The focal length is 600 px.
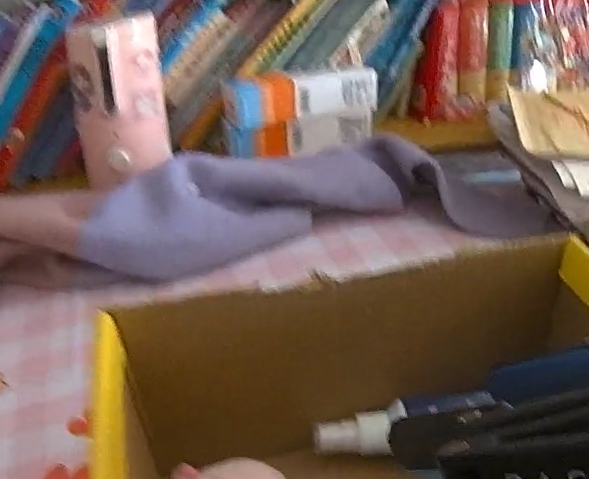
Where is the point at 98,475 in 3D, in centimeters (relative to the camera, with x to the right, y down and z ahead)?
(-6.7, 7.5, 18.0)

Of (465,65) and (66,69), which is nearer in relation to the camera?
(66,69)

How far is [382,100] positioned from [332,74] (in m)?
0.096

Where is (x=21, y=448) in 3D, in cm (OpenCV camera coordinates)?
(-18.2, 12.5, 34.4)

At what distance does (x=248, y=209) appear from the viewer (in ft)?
1.704

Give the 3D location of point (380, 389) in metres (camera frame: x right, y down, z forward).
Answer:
(0.046, 0.081, 0.316)

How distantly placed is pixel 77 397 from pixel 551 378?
0.313m

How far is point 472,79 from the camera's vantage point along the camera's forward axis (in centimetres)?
70.7

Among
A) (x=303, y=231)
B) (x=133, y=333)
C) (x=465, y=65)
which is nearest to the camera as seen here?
(x=133, y=333)

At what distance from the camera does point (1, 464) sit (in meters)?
0.332

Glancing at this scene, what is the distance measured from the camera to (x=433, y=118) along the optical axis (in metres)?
0.687

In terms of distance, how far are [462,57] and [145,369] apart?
58.0 centimetres

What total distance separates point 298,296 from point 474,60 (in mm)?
541

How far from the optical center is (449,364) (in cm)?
31.6

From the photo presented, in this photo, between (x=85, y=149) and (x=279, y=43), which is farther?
(x=279, y=43)

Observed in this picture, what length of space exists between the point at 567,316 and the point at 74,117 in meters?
0.505

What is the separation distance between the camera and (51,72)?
55.9 cm

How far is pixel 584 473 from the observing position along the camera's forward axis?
0.099 meters

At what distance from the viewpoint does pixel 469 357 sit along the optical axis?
0.316 metres

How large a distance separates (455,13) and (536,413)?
0.622 metres

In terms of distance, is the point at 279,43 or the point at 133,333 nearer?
the point at 133,333

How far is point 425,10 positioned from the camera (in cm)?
62.8

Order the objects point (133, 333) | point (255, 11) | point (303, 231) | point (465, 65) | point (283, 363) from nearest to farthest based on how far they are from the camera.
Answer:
point (133, 333)
point (283, 363)
point (303, 231)
point (255, 11)
point (465, 65)
